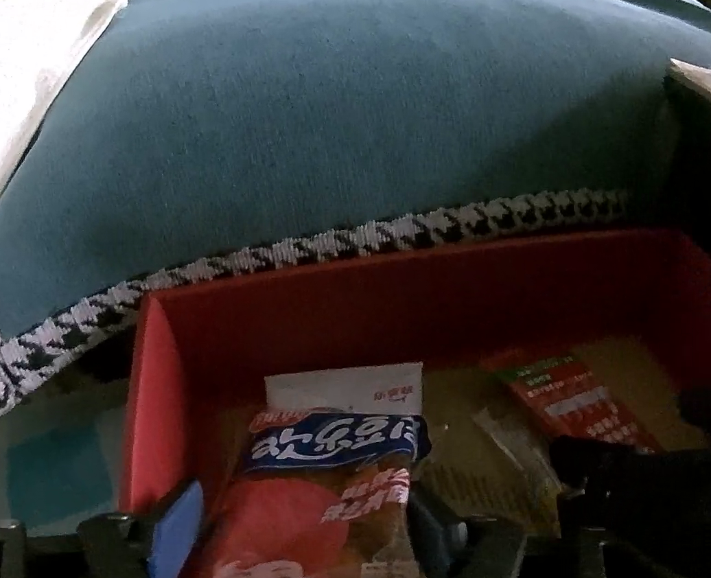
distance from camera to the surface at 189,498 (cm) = 11.9
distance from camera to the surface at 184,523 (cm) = 11.0
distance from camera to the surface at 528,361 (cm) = 24.4
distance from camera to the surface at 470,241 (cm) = 24.6
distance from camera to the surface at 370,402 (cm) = 21.6
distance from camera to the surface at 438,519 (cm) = 10.7
